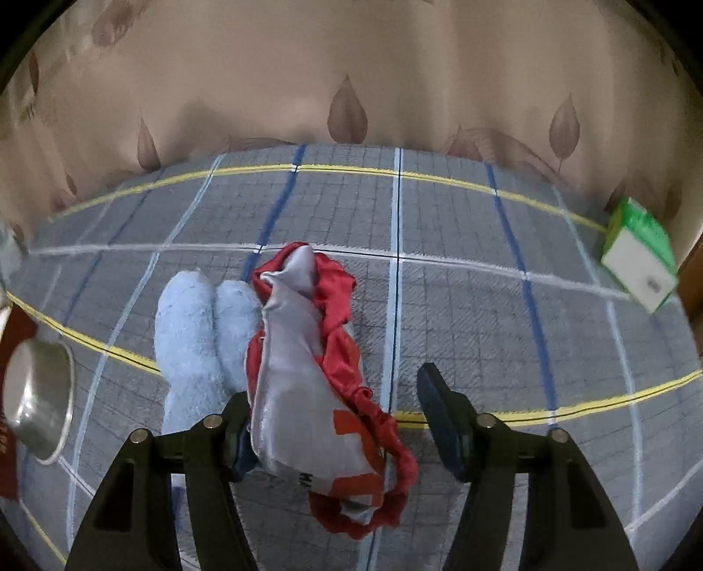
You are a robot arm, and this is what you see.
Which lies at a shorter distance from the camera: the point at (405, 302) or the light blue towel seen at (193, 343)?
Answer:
the light blue towel seen at (193, 343)
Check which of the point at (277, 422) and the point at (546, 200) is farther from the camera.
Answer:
the point at (546, 200)
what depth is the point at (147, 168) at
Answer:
0.29m
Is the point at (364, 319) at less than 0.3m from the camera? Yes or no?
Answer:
yes
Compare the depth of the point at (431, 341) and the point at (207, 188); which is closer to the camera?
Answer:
the point at (431, 341)
